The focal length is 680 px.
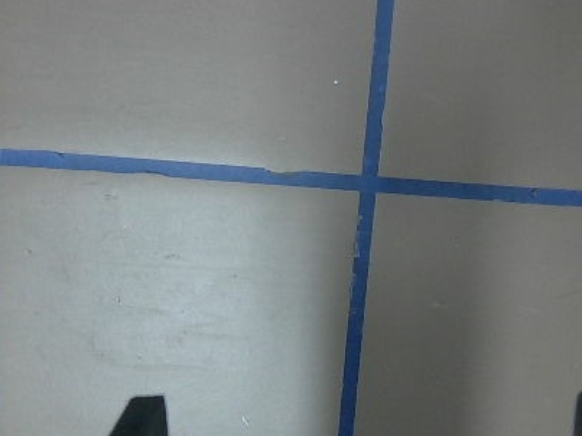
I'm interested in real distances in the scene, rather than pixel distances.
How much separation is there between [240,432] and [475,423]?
15.6 centimetres

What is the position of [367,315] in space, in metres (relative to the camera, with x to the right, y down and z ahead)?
(0.049, 0.063, 0.431)

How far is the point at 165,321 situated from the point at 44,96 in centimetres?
15.8

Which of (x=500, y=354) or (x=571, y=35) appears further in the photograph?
(x=500, y=354)

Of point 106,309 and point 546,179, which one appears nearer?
point 546,179

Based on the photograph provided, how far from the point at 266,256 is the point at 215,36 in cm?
13.7

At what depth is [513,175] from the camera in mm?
411

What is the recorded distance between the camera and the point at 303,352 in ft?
1.434

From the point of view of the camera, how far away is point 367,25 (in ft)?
1.325

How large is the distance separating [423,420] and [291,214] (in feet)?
0.535

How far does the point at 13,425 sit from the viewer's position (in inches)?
17.95

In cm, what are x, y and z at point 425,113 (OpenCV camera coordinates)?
(8.1, -6.3, 40.9)

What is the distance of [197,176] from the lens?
42.3cm

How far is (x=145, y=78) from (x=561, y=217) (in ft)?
0.881

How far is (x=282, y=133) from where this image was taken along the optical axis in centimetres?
41.7

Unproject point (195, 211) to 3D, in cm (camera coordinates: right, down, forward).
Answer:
(-6.0, -0.4, 42.7)

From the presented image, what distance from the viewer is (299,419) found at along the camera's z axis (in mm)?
444

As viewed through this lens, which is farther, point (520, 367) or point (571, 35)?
point (520, 367)

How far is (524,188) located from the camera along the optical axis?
41.2 centimetres

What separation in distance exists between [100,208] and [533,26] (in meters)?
0.285

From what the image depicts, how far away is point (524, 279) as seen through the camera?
16.55 inches
